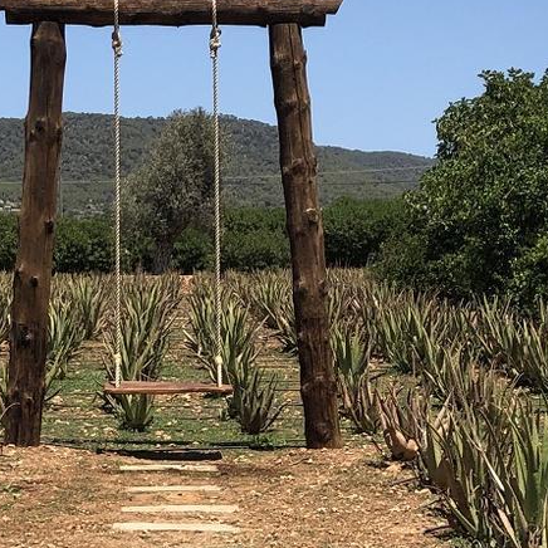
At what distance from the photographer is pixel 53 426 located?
10.4m

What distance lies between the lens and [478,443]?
6.43 m

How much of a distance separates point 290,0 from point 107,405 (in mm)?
4270

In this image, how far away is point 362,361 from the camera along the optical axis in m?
11.6

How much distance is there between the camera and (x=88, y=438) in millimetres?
9973

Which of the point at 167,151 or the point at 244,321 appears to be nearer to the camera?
the point at 244,321

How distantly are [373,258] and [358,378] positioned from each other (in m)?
16.7

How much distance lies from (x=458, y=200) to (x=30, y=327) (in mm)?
8532

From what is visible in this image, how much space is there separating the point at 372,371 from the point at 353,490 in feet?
17.7

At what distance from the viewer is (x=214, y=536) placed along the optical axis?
6.59m

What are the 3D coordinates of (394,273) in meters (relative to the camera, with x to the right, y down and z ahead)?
(1.74, -0.01, 18.92)

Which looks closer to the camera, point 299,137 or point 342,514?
point 342,514

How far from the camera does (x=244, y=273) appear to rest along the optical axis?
1156 inches

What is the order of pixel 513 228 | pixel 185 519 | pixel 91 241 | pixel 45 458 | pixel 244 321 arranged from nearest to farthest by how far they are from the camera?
1. pixel 185 519
2. pixel 45 458
3. pixel 244 321
4. pixel 513 228
5. pixel 91 241

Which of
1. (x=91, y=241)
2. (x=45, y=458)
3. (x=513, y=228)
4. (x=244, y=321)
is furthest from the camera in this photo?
(x=91, y=241)

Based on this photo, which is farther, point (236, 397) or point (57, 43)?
point (236, 397)

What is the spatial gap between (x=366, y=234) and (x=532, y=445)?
28.7 meters

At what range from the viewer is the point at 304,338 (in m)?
9.12

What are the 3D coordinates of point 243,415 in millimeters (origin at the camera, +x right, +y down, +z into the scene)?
(-243, 1104, 10056)

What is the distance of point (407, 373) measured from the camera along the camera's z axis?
13.4 metres

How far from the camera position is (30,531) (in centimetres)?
663

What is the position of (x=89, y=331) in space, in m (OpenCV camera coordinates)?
(-2.48, 0.77, 17.14)

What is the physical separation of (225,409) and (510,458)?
507 cm
